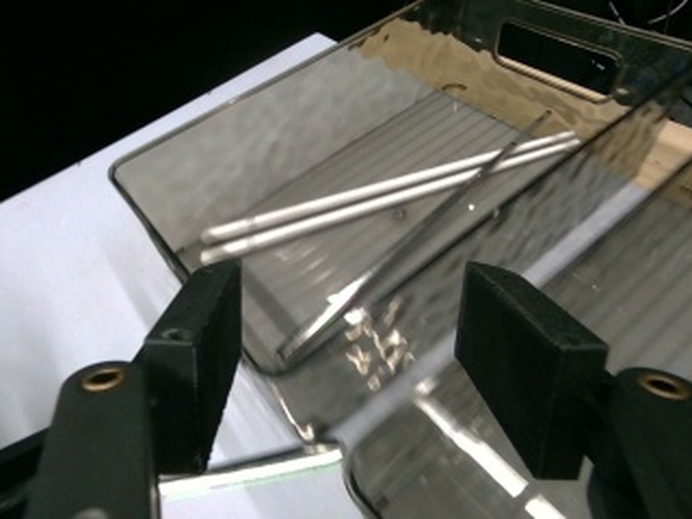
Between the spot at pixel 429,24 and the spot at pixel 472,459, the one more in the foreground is the spot at pixel 472,459.
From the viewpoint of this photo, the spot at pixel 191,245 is 28.8 cm away.
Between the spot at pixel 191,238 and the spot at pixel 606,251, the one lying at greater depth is the spot at pixel 191,238.
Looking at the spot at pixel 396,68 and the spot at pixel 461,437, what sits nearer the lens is the spot at pixel 461,437.
